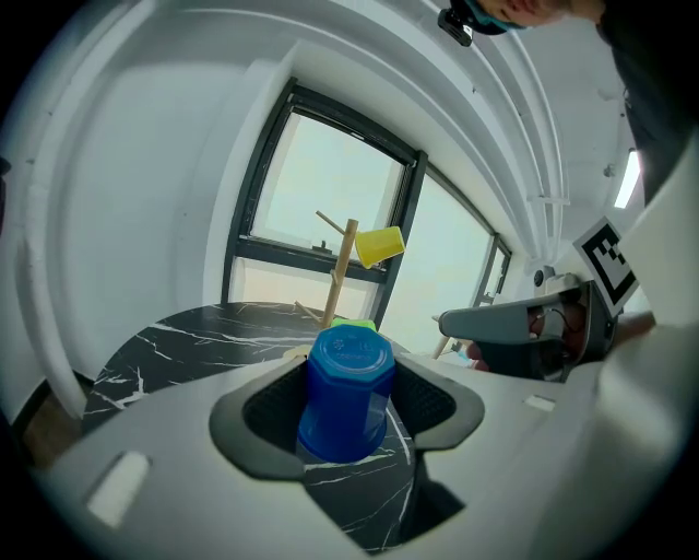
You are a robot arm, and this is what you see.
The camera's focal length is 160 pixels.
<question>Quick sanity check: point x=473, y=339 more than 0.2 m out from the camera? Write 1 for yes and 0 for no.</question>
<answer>0</answer>
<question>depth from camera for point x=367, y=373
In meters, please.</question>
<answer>Approx. 0.088 m</answer>
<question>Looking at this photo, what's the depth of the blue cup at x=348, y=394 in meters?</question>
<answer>Approx. 0.083 m</answer>
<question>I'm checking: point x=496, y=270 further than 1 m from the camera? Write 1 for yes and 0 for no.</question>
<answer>1</answer>
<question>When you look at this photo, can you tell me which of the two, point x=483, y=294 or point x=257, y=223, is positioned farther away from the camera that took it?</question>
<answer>Point x=483, y=294</answer>
